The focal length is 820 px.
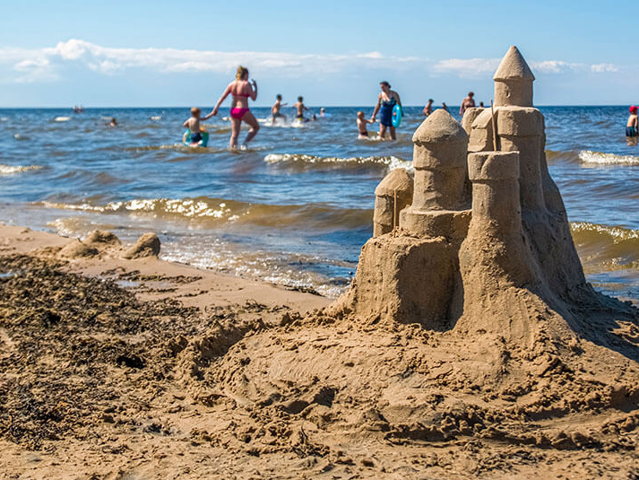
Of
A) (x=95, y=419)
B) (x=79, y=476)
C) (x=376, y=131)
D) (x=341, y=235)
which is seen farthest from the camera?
(x=376, y=131)

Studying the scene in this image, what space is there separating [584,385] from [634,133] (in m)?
22.4

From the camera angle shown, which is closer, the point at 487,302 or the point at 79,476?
the point at 79,476

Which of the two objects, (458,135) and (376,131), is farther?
(376,131)

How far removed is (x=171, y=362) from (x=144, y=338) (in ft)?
2.07

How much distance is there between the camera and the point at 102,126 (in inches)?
1866

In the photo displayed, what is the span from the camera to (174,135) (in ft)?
110

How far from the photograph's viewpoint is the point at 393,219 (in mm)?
4914

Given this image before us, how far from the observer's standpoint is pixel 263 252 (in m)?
9.21

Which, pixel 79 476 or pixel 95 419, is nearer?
pixel 79 476

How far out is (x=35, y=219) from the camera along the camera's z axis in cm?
1229

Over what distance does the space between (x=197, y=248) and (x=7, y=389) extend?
16.8ft

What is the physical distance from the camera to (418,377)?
409 centimetres

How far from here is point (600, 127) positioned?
33732 mm

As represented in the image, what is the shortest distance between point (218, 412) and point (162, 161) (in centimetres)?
1716

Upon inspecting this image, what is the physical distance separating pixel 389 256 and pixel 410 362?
62 cm

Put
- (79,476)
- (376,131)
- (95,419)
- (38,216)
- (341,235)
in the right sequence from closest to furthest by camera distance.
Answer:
1. (79,476)
2. (95,419)
3. (341,235)
4. (38,216)
5. (376,131)

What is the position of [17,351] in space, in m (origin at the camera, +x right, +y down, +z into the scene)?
(-1.94, 0.72, 5.32)

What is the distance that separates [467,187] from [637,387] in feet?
4.71

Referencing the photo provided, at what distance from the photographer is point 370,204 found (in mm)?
12808

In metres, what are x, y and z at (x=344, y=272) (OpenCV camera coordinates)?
(0.25, 0.32, 8.15)

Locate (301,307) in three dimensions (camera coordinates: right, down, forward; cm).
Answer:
(-14, 52, 638)

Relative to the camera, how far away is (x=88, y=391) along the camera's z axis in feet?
15.0
